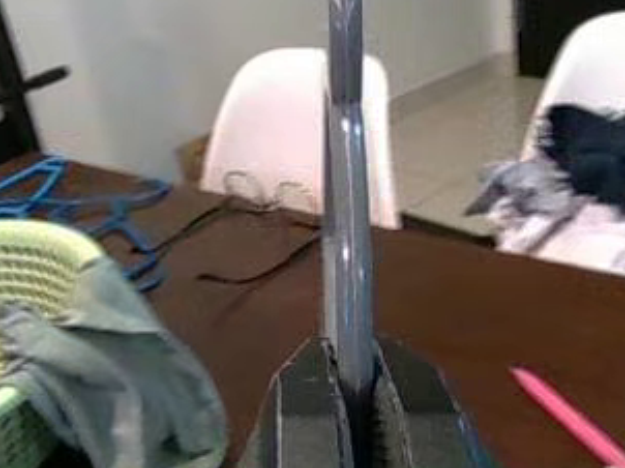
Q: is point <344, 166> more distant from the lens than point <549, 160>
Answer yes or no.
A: No
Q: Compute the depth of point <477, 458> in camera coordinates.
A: 8.1 centimeters
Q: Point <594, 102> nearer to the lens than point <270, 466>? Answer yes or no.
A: No
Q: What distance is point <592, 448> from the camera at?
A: 45.7 centimeters
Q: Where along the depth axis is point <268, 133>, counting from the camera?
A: 104.0 centimeters
